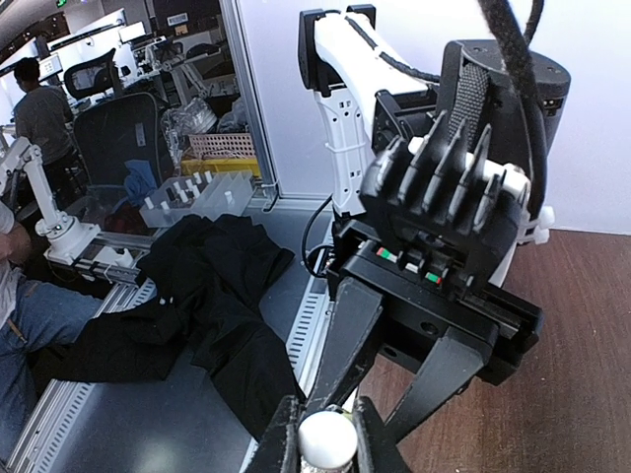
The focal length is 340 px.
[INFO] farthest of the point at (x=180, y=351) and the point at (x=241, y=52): The point at (x=241, y=52).
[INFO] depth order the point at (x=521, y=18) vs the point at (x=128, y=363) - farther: The point at (x=128, y=363).
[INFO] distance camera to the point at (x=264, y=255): 0.64 m.
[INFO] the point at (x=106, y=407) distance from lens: 0.45 m.
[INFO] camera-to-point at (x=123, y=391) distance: 0.47 m.
